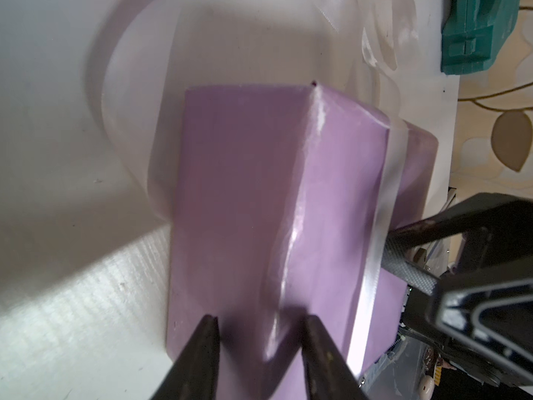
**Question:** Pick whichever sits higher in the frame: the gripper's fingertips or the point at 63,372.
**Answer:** The gripper's fingertips

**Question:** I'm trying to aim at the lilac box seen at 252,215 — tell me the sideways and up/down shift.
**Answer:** Left 0.3cm / up 4.1cm

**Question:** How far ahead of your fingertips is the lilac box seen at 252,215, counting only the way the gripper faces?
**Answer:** About 1.1cm

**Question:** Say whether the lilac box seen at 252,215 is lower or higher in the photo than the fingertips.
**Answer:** Higher

